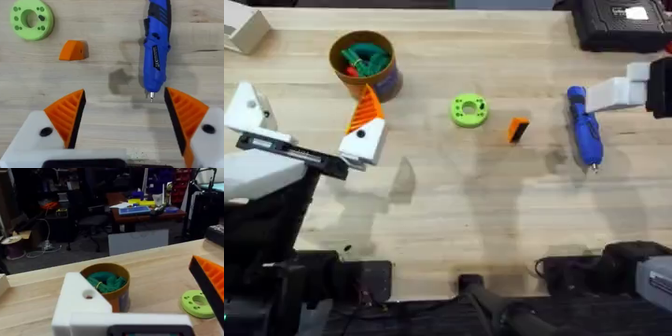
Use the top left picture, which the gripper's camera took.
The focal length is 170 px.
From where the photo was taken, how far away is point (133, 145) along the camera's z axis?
416mm

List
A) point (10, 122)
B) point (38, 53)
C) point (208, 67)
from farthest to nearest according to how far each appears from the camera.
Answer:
point (10, 122)
point (38, 53)
point (208, 67)

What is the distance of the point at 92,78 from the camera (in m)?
0.40

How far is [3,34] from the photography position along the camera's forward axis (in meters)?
0.40

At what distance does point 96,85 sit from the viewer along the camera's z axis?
1.311ft

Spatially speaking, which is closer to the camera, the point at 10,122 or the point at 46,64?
the point at 46,64

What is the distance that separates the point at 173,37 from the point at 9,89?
40.0 cm

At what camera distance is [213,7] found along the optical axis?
1.118 feet

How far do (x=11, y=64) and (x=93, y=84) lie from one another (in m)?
0.20

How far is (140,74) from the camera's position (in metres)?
0.38

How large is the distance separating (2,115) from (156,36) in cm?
41.3

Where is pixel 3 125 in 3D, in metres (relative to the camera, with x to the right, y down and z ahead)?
(-0.270, 0.105, 0.446)

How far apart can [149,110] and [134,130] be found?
0.06 meters

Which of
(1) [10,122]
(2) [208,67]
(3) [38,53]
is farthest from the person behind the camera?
(1) [10,122]

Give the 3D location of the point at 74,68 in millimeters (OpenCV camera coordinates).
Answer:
(-85, -35, 398)

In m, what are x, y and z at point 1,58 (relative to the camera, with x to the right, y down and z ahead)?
(-0.258, -0.061, 0.414)

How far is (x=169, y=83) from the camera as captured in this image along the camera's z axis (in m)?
0.38

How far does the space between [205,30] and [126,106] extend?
0.24 m

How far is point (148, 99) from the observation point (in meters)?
0.39

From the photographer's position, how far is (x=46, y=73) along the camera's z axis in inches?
16.05

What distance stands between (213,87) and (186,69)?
2.89 inches

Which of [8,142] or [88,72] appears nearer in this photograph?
[88,72]

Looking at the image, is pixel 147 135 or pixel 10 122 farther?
pixel 10 122
